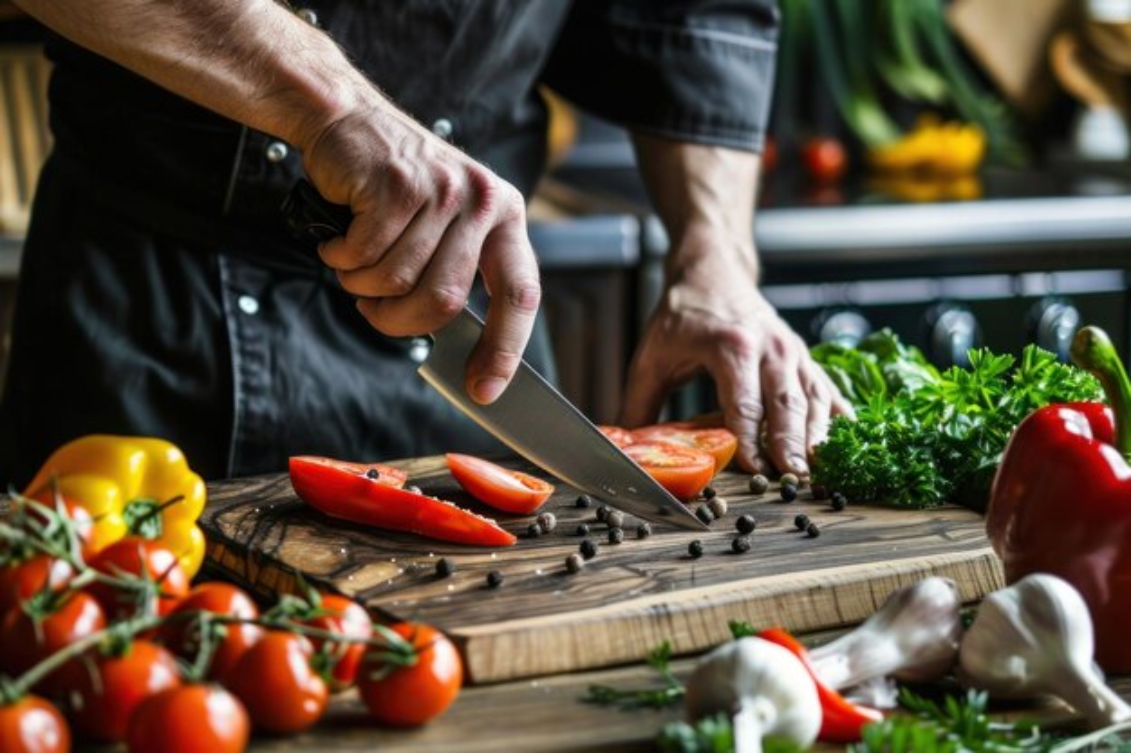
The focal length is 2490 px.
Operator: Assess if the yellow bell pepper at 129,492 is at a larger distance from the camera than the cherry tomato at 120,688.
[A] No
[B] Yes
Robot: B
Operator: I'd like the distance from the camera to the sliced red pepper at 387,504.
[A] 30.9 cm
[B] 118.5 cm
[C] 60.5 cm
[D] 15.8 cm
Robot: B
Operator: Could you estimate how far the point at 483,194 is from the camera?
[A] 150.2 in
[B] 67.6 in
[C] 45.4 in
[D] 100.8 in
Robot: C
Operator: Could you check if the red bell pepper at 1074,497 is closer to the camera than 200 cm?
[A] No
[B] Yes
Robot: B
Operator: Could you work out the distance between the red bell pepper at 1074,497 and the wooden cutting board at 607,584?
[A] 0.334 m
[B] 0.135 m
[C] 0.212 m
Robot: C
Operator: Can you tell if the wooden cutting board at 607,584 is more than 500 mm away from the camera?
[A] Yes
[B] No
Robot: A
